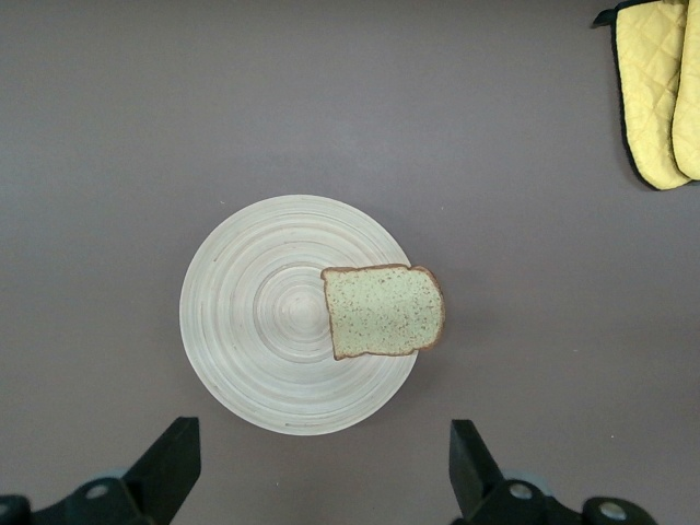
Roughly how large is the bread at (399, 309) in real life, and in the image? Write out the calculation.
Real size: about 13.6 cm
Edges: (330, 314), (443, 306)
Size in pixels = sqrt((443 - 330)^2 + (314 - 306)^2) = 113 px
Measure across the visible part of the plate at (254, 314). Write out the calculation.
Real size: about 30.0 cm
Edges: (286, 196), (307, 434)
Size in pixels = sqrt((307 - 286)^2 + (434 - 196)^2) = 239 px
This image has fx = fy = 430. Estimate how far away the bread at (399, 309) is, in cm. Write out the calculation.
Depth = focal length * real size / size in pixels = 430 * 13.6 / 113 = 51.8 cm
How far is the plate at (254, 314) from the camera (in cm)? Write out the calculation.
Depth = focal length * real size / size in pixels = 430 * 30.0 / 239 = 54.0 cm
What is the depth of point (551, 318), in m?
0.546
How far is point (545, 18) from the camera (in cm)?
51.5
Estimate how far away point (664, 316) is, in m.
0.540
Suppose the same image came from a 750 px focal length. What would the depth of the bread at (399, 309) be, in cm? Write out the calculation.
Depth = focal length * real size / size in pixels = 750 * 13.6 / 113 = 90.3 cm
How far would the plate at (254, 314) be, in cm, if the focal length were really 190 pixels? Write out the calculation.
Depth = focal length * real size / size in pixels = 190 * 30.0 / 239 = 23.8 cm
